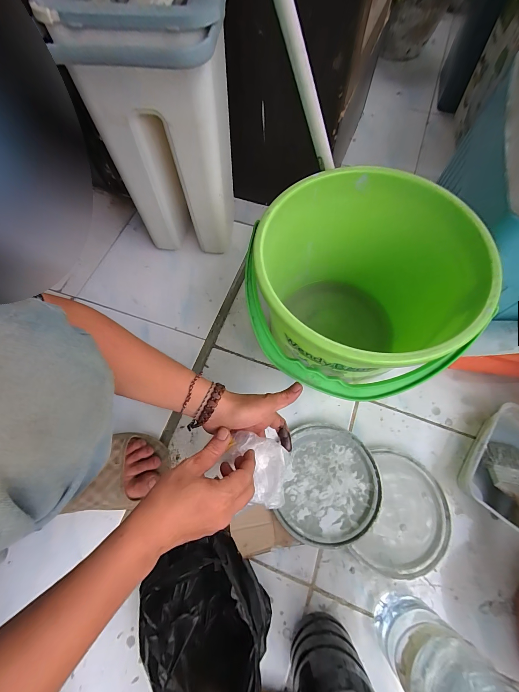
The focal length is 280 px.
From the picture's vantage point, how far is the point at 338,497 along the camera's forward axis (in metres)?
0.441

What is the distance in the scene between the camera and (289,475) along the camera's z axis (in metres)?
0.461

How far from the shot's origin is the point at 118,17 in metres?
0.309

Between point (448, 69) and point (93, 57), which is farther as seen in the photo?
point (448, 69)

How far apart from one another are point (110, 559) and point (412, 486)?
442mm

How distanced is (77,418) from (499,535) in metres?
0.613

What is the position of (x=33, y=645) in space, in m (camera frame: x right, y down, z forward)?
(-0.150, 0.199, 0.185)

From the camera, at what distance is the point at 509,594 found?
1.337 feet

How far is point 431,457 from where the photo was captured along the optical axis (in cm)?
48.0

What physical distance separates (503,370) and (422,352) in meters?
0.364

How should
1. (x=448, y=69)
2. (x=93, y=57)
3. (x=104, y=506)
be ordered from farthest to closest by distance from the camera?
(x=448, y=69) > (x=104, y=506) > (x=93, y=57)

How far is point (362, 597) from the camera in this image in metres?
0.407

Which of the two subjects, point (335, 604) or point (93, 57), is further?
point (335, 604)

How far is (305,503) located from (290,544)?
0.060 m

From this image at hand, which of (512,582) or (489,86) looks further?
(489,86)

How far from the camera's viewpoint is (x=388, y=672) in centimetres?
37.1

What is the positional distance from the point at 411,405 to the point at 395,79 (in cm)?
119.3

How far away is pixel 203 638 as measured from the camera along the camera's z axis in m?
0.385

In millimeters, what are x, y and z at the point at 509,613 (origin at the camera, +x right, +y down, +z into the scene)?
(356, 381, 397)

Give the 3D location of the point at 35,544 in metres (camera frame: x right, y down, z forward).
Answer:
(-0.348, 0.308, 0.432)

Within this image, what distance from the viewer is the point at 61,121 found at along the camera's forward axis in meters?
0.585

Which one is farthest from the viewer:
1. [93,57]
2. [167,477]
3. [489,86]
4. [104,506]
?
[489,86]

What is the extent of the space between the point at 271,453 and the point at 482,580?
0.390 metres
